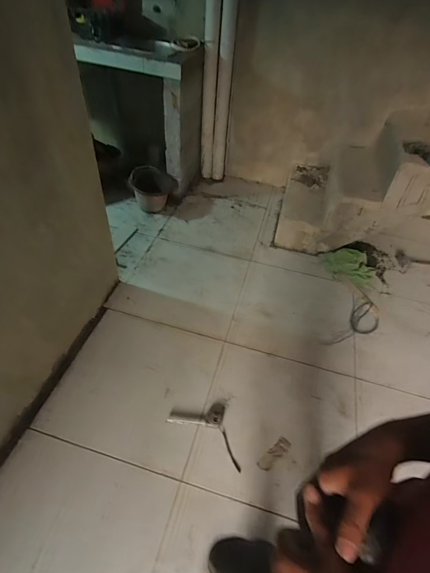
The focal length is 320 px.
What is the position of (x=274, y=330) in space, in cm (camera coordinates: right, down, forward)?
(31.2, 23.2, 169.2)

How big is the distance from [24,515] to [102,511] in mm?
258

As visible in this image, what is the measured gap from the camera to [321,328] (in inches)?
67.71

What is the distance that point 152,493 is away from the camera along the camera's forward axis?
3.723ft

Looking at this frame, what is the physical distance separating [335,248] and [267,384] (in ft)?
3.44

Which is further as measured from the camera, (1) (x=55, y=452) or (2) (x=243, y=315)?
(2) (x=243, y=315)

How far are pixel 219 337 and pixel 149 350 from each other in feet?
1.15

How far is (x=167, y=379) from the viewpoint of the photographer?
56.29 inches

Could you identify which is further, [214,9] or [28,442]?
[214,9]

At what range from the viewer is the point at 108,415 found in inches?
50.70

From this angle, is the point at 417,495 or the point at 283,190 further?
the point at 283,190

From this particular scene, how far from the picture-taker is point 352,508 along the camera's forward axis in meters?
0.32

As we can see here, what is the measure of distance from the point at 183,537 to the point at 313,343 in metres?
1.00

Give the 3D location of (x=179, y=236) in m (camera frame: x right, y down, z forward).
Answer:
(-0.243, -0.339, 2.196)

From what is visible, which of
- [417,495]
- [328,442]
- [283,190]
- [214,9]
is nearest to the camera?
[417,495]

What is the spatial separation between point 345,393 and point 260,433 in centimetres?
45.8

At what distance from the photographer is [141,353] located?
4.938 ft

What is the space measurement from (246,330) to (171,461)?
70.8cm

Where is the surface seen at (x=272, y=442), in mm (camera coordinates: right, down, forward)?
(230, 625, 1286)

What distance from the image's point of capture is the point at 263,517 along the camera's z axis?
1.12 metres

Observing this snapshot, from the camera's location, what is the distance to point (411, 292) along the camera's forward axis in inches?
77.61

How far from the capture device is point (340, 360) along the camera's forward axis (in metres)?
1.59

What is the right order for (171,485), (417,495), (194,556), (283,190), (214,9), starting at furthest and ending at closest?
(283,190) > (214,9) > (171,485) > (194,556) > (417,495)
